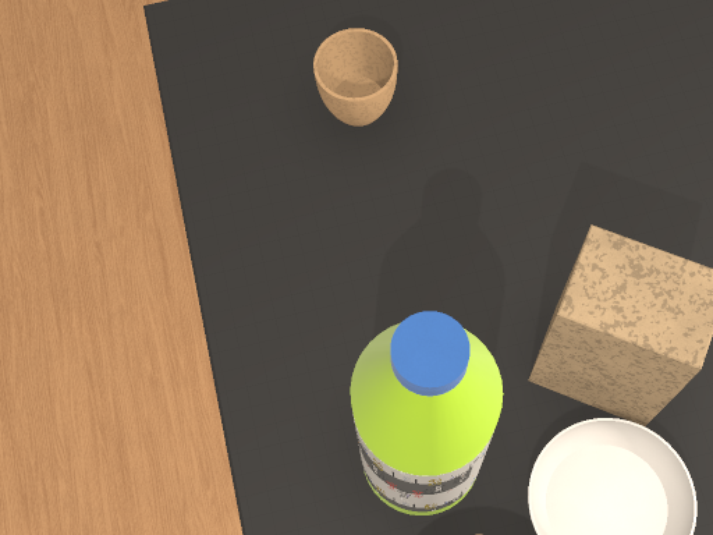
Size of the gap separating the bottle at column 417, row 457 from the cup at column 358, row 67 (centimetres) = 17.0
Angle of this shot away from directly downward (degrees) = 21
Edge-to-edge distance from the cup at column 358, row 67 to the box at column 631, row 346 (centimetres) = 15.5
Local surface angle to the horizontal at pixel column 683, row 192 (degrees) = 0
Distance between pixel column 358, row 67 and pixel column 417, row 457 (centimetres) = 30.9
